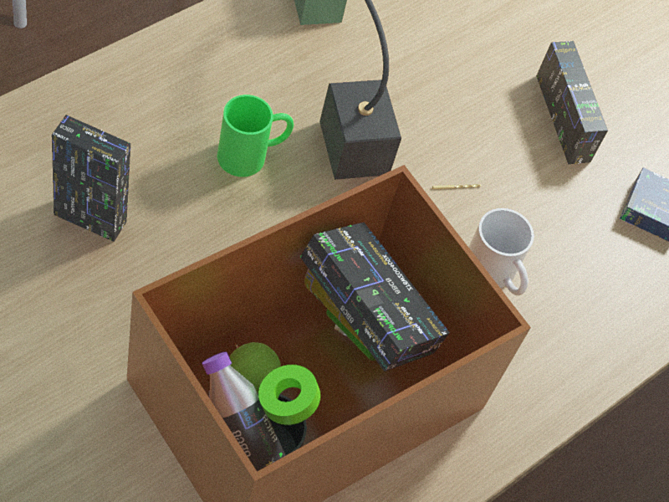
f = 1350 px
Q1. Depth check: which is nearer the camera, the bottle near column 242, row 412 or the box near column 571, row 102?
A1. The bottle.

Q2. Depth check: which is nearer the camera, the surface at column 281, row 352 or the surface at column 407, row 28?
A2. The surface at column 281, row 352.

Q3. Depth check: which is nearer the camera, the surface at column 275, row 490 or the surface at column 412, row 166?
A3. The surface at column 275, row 490.

